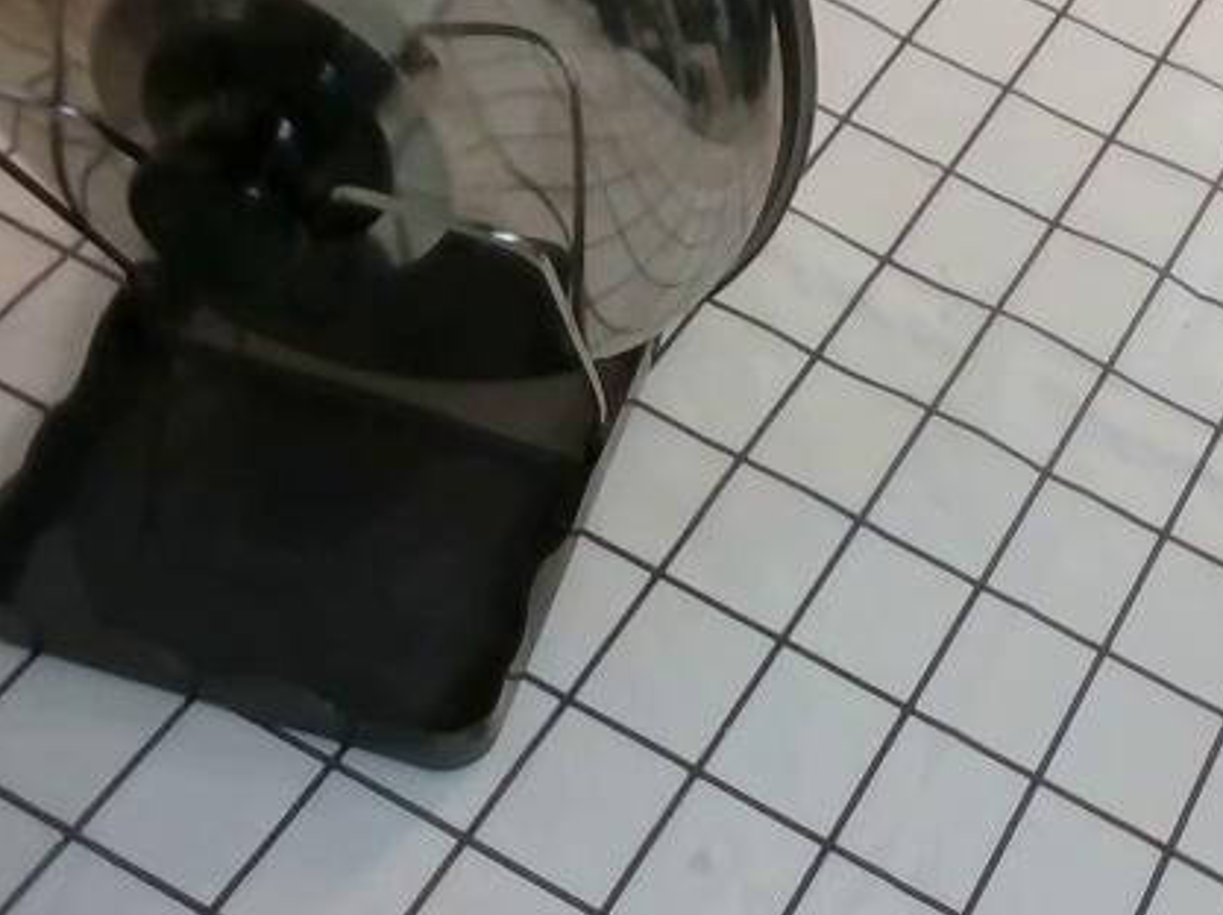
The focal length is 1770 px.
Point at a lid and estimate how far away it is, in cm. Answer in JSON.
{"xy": [549, 89], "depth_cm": 37.9}
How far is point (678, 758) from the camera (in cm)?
47.4
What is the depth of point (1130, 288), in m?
0.587
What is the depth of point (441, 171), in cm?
39.7
